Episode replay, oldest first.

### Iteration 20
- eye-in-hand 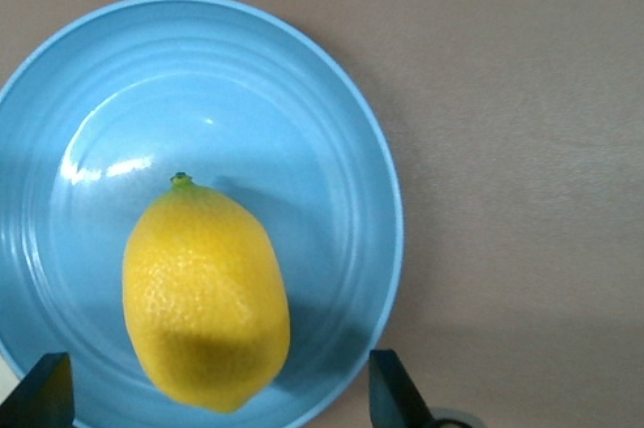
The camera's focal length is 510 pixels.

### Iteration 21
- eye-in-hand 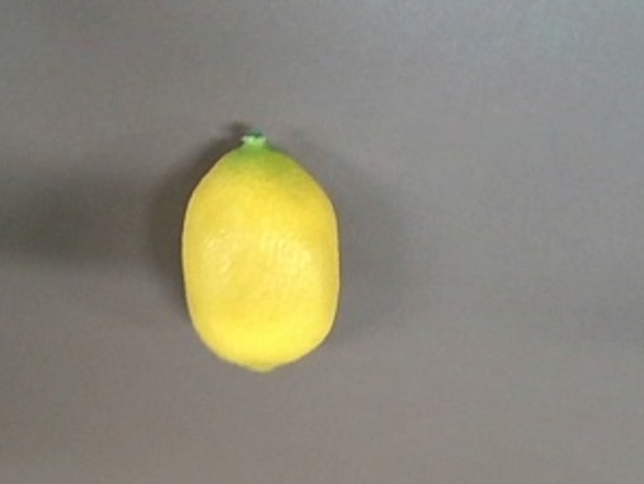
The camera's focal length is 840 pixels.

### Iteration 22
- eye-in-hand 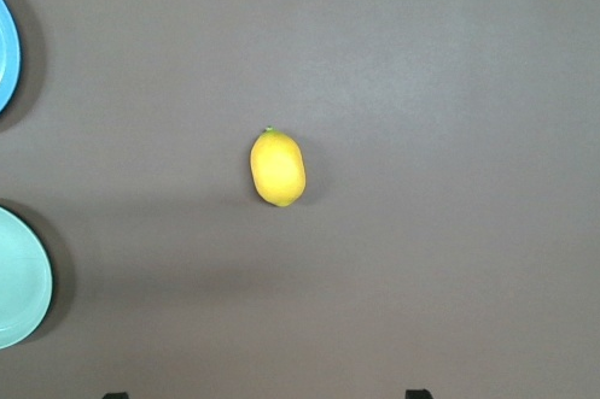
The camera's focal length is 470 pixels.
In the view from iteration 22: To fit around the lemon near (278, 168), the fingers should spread 2.3 in.
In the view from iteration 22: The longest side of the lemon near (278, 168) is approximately 3.6 in.
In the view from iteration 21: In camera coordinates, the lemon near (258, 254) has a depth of 11.5 in.
